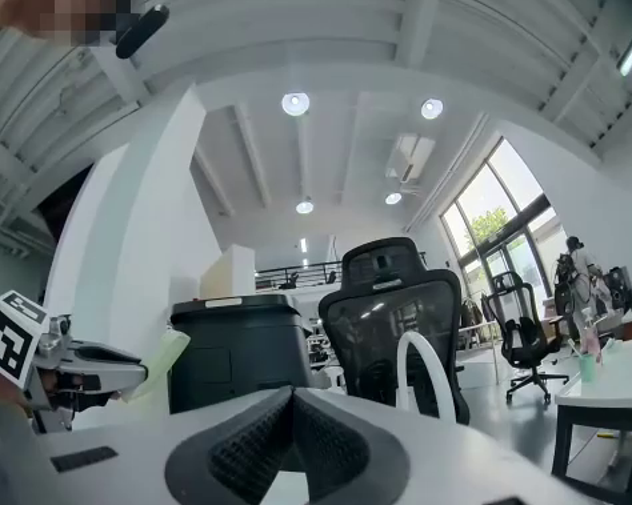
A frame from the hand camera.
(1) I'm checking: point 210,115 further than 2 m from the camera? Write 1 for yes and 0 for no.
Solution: 1
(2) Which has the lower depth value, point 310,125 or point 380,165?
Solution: point 310,125
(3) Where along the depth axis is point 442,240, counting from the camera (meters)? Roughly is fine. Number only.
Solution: 6.2
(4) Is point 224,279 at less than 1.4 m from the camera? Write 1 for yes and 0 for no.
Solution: 0
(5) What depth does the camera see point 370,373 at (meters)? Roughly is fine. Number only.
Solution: 0.7
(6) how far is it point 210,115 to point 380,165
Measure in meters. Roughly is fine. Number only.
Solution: 5.1
